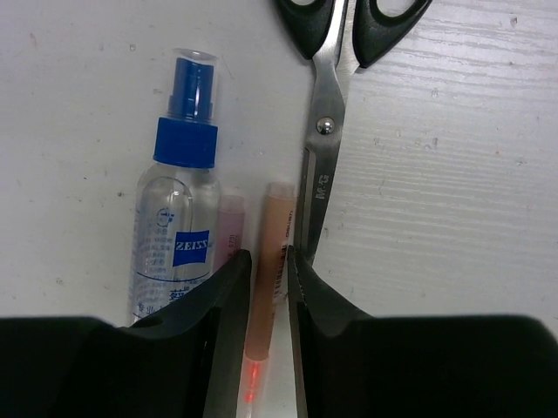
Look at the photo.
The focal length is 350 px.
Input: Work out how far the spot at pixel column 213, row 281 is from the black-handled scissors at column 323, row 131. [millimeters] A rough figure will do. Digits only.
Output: 73
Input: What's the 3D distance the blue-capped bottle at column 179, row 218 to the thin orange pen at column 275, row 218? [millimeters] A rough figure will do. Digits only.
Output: 40
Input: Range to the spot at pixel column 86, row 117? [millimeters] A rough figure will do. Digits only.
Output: 148
